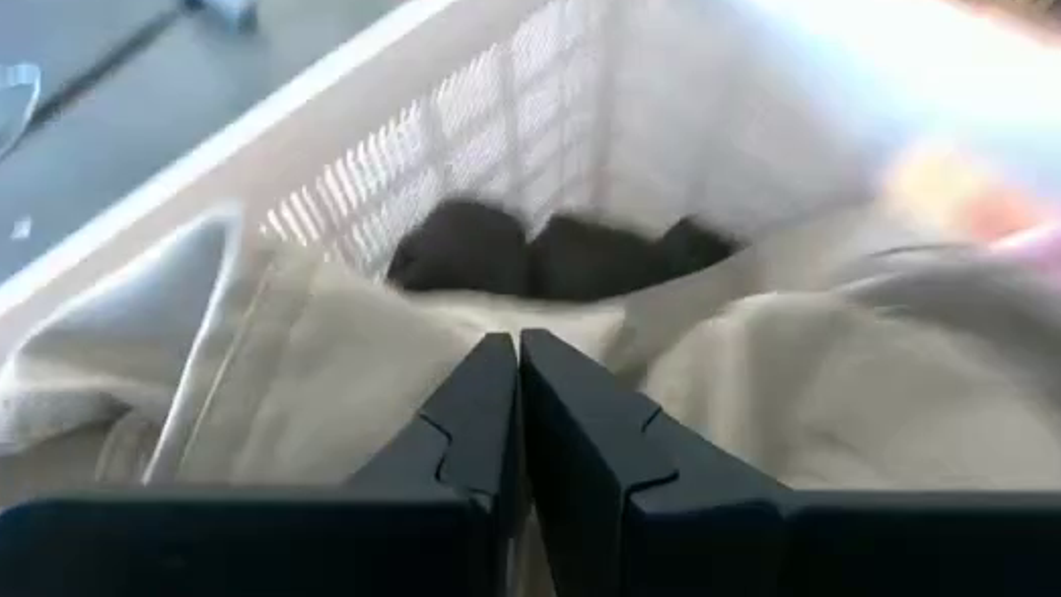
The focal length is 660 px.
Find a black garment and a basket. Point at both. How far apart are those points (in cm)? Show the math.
Black garment: at (463, 254), depth ≈ 19.7 cm
Basket: at (589, 82), depth ≈ 22.7 cm
Difference across the image ≈ 7.4 cm
Depth difference = 22.7 - 19.7 = 3.0 cm
Straight-line distance = √(difference across the image² + depth difference²) = √(7.4² + 3.0²) = 8.0 cm
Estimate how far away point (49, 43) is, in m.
2.047
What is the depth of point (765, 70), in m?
0.188
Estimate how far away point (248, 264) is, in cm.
14.6
